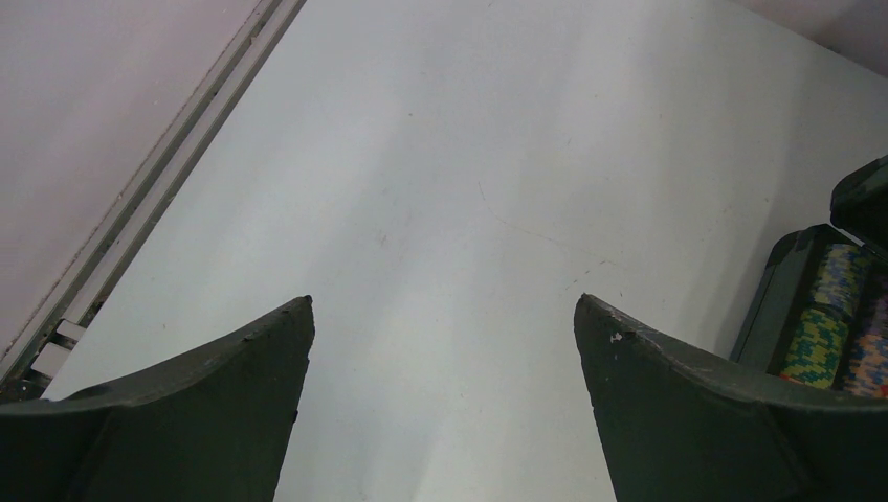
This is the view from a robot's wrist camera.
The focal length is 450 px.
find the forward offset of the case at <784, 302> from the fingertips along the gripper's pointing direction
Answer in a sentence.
Ignoring sideways offset, the case at <784, 302> is ahead of the fingertips along the tool axis by 13.8 cm.

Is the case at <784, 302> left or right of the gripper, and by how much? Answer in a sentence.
The left/right displacement of the case at <784, 302> relative to the tool tip is 30.2 cm right.

